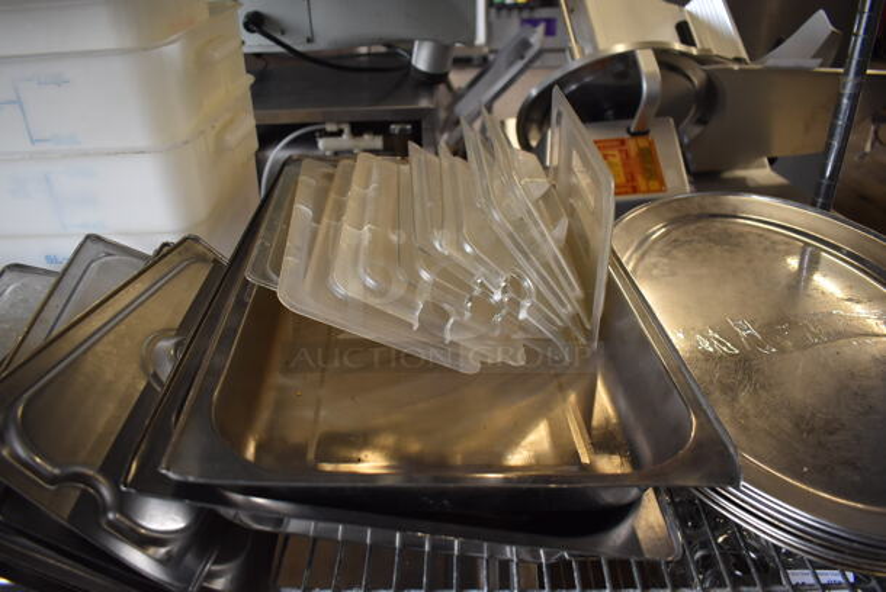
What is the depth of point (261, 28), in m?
1.112
